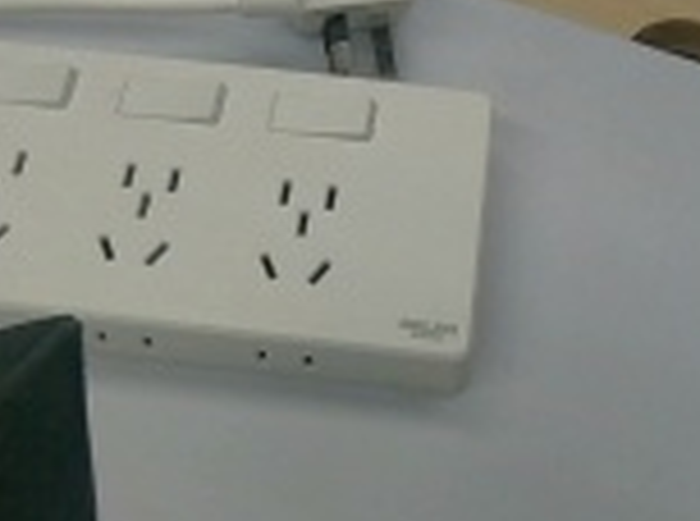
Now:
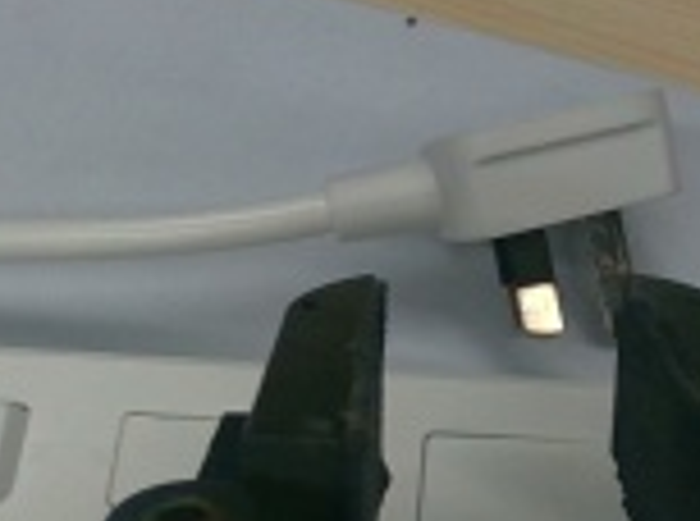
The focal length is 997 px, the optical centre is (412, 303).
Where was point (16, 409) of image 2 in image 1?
[72, 71]
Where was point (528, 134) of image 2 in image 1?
out of view
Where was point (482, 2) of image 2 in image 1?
out of view
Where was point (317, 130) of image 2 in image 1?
out of view
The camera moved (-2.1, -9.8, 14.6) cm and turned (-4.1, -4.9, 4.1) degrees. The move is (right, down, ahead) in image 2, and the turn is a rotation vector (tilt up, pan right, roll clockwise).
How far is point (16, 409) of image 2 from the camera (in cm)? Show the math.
Same point in image 1: (72, 71)
Lens distortion: small
Corrected for the turn = (72, 71) rotated by (4.1, 4.9, -4.1) degrees = (141, 23)
Disparity in y = 23 - 409 = -386 px
Pixels from centre = 23 - 303 = -280 px
Depth = (focal length * move down - pixels from centre * move ahead) / disparity = (997 * (-9.8) - (-280) * 14.6) / (-386) = (-9770.6 - (-4088)) / (-386) = -5682.6 / (-386) = 14.7 cm
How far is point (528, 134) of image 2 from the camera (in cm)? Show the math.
Same point in image 1: out of view, so can't triangulate
Estimated depth ~ 14.1 cm
